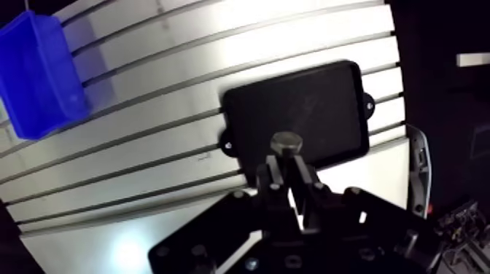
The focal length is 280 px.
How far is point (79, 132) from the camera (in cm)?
39.2
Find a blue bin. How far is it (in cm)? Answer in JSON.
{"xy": [41, 89], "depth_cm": 35.9}
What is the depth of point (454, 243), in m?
1.514
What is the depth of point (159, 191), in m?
0.439
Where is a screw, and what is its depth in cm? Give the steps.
Pixel: (286, 141)
Opposite edges: (270, 144), (302, 144)
Apparent size = 302 - 270 = 32 px
Actual size: about 1.9 cm
Distance = focal length * actual size / apparent size = 280 * 1.9 / 32 = 16.6 cm
